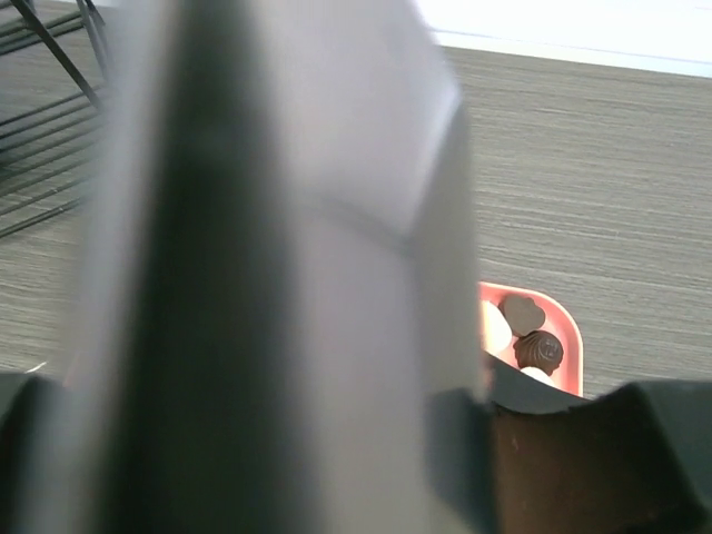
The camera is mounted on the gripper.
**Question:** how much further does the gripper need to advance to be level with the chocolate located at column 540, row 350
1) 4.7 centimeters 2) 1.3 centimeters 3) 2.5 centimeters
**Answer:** 1

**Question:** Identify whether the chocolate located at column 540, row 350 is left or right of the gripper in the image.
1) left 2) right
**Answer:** 2

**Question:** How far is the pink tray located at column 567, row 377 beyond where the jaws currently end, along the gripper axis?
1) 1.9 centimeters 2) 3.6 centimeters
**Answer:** 2

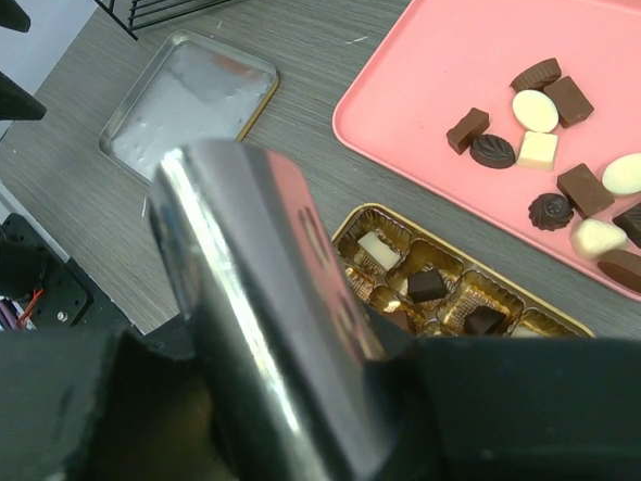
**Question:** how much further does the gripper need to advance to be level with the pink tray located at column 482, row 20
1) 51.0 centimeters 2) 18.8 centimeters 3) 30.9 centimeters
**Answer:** 3

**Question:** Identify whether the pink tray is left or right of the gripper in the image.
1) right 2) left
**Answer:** 1

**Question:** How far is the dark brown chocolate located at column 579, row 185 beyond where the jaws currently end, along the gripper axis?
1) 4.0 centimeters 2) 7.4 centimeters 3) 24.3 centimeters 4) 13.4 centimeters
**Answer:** 4

